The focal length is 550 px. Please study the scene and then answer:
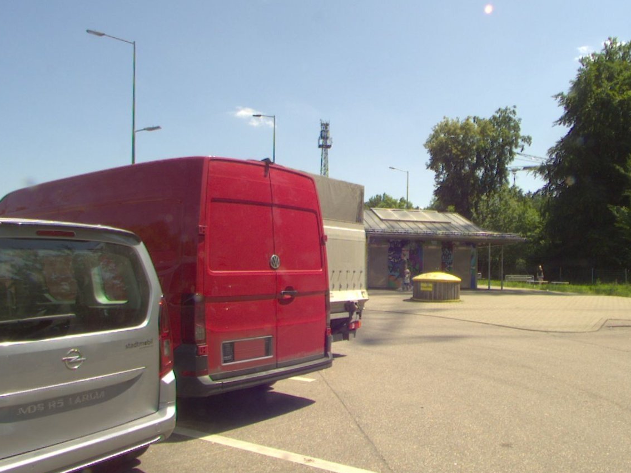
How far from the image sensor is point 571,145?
49.1 metres

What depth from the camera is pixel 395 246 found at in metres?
29.2

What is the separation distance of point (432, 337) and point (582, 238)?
4623cm

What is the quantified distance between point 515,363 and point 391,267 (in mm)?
20831

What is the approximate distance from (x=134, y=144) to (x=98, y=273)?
26.2 metres

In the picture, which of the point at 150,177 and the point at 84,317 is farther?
the point at 150,177

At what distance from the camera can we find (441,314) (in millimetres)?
16757

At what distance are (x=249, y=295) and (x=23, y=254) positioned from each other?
2.25 m

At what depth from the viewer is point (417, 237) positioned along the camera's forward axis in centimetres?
2735

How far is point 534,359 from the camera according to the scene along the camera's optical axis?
8601 millimetres

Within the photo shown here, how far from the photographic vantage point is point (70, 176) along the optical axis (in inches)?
265

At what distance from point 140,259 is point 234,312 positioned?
1353 mm

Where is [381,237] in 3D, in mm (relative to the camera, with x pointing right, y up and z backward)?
(3363, -55, -27638)

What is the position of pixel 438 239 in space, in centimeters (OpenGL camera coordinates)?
(645, -13, -2803)

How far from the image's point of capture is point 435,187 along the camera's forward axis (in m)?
64.1

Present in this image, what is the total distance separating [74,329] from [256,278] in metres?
2.15

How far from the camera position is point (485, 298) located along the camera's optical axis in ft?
74.6

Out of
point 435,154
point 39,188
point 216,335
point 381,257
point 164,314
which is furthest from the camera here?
point 435,154

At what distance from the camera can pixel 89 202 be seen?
6.30 metres

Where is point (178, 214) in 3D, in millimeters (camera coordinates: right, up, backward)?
(-1264, 192, -5228)

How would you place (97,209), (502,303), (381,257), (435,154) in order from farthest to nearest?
(435,154), (381,257), (502,303), (97,209)

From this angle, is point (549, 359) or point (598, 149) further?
point (598, 149)

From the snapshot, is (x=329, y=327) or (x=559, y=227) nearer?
(x=329, y=327)
